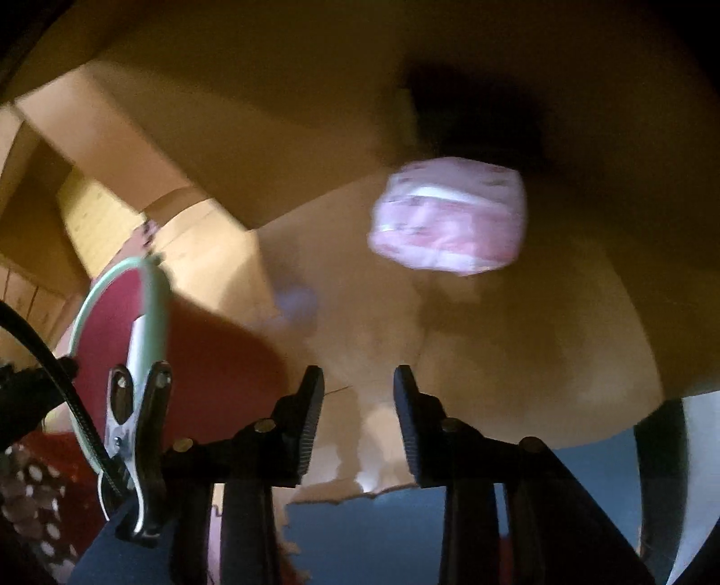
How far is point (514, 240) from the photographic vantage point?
0.219 meters

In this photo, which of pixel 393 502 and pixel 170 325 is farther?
pixel 393 502

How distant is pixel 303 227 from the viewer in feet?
1.221

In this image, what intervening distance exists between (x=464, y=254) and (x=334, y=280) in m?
0.208

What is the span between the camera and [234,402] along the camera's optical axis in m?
0.302

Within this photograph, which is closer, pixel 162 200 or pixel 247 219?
pixel 247 219

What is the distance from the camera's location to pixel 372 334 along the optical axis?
0.367 m

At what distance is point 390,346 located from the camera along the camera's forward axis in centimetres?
35.4

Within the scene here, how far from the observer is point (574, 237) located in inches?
12.16

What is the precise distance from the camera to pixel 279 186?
1.072ft

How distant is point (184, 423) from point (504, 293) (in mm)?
401

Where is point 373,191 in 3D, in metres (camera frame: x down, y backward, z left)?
(-0.142, -0.334, -0.017)

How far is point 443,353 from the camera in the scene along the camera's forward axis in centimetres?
32.7

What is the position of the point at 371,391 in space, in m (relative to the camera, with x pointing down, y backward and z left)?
(0.115, -0.348, -0.015)

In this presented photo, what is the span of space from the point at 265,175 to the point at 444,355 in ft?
1.029

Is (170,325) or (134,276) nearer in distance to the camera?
(170,325)

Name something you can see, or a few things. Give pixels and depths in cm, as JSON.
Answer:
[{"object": "pink packet", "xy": [448, 221], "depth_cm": 23.2}]

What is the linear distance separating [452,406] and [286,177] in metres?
0.350
